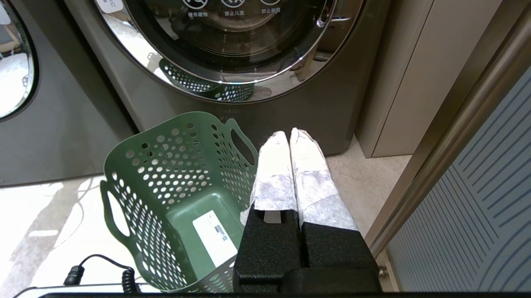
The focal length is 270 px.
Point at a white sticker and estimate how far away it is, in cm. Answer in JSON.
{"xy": [214, 237], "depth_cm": 74.5}
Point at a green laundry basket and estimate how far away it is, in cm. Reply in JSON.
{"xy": [179, 173], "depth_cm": 74.1}
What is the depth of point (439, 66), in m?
0.62
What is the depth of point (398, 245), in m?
0.53
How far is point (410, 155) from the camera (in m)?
0.88
